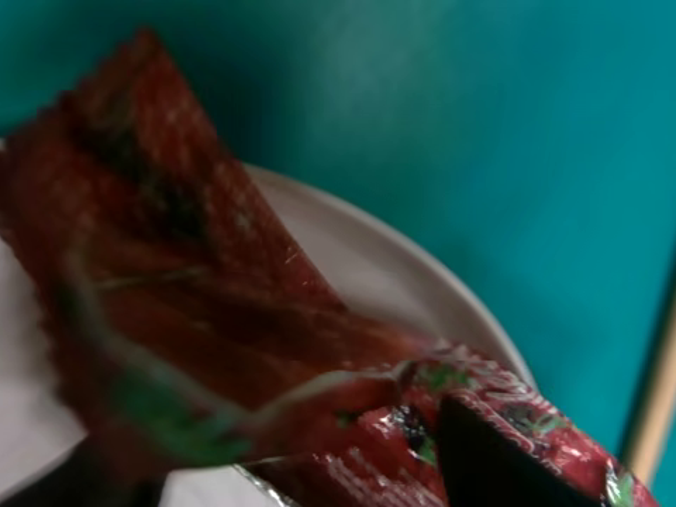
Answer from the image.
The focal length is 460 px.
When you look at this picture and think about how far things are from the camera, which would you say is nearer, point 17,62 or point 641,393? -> point 17,62
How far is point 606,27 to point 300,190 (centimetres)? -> 6.9
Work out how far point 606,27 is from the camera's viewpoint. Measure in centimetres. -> 9.5
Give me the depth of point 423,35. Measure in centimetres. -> 8.9
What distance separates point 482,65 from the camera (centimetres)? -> 9.3
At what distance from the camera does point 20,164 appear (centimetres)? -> 7.8
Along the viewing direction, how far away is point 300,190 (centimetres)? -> 9.4
